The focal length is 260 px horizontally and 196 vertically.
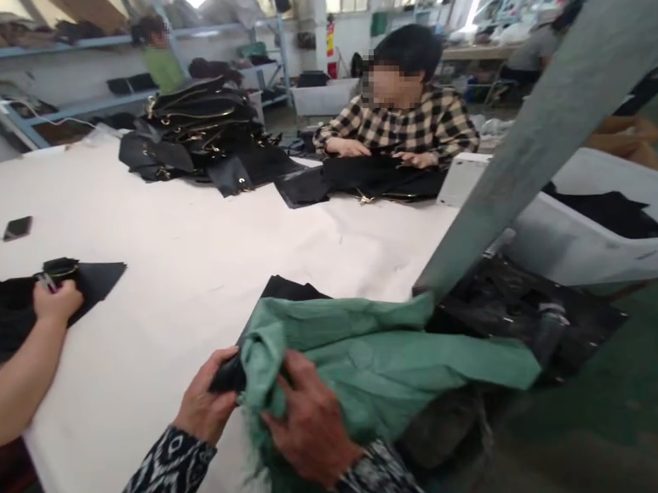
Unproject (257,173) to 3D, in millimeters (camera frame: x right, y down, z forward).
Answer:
(-282, -376, 984)

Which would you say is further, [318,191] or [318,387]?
[318,191]

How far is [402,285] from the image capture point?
0.609m

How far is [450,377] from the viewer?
0.391 m

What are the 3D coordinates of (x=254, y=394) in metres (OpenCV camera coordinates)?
(-0.069, 0.179, 0.239)

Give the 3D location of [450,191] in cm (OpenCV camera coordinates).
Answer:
(15.5, -9.7, 37.2)

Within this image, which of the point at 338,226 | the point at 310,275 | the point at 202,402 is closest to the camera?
the point at 202,402

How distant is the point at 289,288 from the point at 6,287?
0.662 metres

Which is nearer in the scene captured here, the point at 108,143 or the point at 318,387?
the point at 318,387

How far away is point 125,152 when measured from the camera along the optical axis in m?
1.045

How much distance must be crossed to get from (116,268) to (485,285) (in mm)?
1001

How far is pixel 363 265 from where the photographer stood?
653 millimetres

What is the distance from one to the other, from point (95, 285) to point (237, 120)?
834 mm

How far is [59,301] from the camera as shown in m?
0.520

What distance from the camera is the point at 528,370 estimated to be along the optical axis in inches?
17.86

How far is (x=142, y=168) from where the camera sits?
1.094m

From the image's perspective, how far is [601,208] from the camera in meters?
1.279

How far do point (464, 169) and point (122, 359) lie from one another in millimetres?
763

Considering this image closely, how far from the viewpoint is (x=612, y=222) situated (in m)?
1.288

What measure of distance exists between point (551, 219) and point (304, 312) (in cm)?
97.9

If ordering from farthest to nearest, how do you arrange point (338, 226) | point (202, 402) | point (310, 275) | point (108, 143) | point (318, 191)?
point (108, 143), point (318, 191), point (338, 226), point (310, 275), point (202, 402)

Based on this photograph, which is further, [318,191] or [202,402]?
[318,191]

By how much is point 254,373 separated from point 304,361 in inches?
3.04
